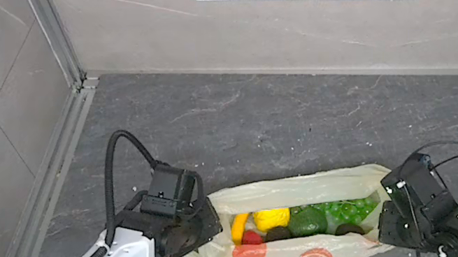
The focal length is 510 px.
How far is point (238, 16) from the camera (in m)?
1.151
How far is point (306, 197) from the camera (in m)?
0.875
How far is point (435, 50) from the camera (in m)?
1.233
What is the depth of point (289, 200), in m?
0.870
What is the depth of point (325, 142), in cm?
110.5
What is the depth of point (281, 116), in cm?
115.3
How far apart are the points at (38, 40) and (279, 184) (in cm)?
64.5
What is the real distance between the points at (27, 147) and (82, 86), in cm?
23.5
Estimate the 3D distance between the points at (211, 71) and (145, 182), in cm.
33.7
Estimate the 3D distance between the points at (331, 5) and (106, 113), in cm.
56.3
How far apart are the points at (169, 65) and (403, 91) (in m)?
0.574
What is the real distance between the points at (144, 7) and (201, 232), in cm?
56.0
